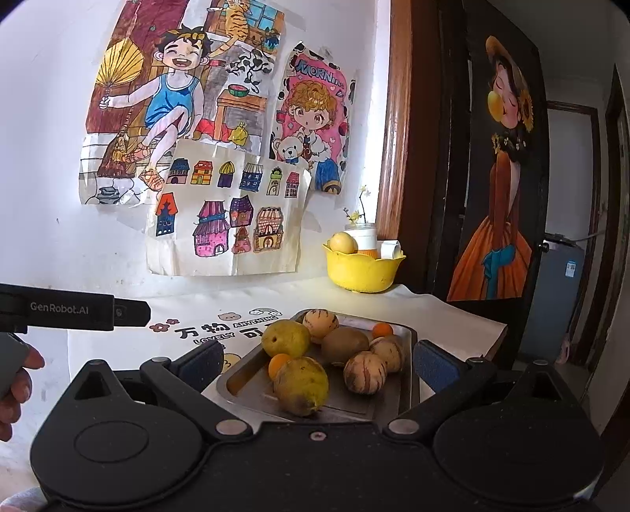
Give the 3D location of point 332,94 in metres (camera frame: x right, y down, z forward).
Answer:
(0.039, -0.469, 0.682)

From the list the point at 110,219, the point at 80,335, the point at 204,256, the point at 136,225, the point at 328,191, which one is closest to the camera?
the point at 80,335

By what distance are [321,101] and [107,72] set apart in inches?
20.34

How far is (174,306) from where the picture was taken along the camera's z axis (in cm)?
47.4

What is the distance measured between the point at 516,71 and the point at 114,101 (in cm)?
156.9

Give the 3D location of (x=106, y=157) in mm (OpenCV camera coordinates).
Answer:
(-354, -190, 372)

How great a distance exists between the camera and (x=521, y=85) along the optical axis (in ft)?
3.106

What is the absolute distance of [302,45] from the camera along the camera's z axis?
0.570 metres

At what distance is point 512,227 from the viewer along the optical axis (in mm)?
1073

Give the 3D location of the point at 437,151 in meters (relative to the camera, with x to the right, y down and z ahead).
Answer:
(0.391, -0.390, 0.852)

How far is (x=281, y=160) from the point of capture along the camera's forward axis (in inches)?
24.95

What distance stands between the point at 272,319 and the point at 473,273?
876 mm

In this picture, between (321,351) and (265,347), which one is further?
(321,351)

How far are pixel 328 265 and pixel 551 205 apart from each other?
2126 millimetres

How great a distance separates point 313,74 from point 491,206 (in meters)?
0.822

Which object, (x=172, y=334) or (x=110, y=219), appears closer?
(x=172, y=334)

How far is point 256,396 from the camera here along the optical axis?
0.281m

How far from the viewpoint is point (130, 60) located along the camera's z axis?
1.107 feet

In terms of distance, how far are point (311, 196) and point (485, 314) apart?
94.1 cm

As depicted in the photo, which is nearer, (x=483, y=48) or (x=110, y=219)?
(x=110, y=219)

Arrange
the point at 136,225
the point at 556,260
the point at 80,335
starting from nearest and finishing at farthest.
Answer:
the point at 80,335
the point at 136,225
the point at 556,260

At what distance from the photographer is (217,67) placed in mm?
457

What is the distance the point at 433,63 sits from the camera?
2.455 ft
